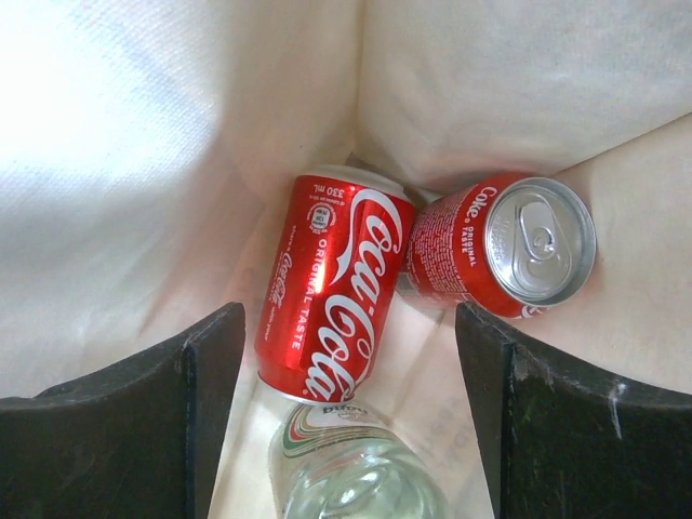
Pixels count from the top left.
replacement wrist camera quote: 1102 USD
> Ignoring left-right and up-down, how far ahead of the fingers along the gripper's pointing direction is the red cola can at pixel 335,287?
38 mm from the fingertips.
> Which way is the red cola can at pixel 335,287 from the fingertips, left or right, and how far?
7 mm to the left, approximately.
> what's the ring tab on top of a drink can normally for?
It's pulled up to open the can.
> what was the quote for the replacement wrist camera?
The quote was 1102 USD.
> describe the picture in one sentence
Two Coca-Cola cans and a clear bottle-like container lie in a pale fabric-lined space, with two dark gripper fingers at the bottom of the view.
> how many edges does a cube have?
12 edges
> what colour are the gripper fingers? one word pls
Black
